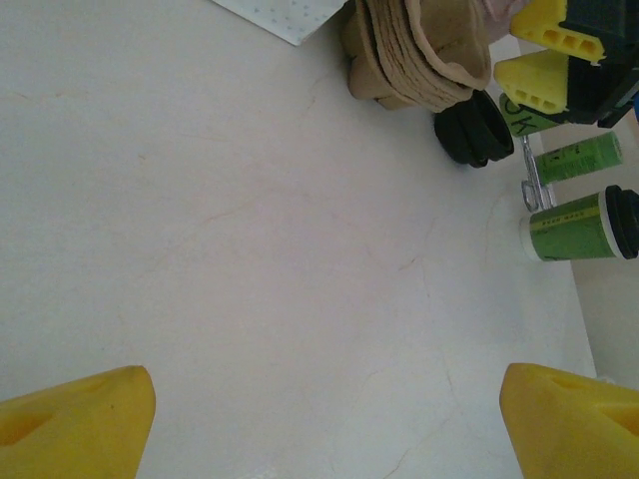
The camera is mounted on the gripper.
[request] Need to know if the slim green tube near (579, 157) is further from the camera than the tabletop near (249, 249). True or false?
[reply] True.
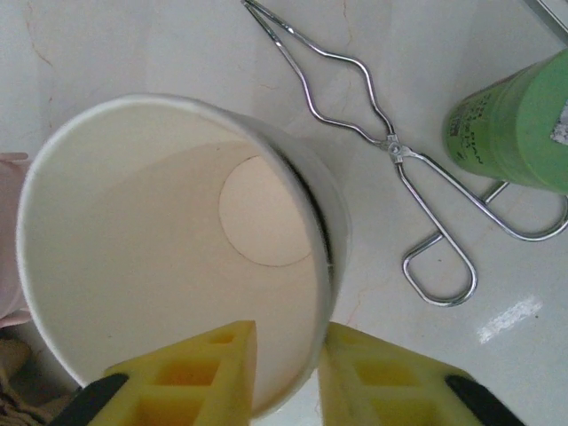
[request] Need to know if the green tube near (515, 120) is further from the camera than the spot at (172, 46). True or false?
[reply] False.
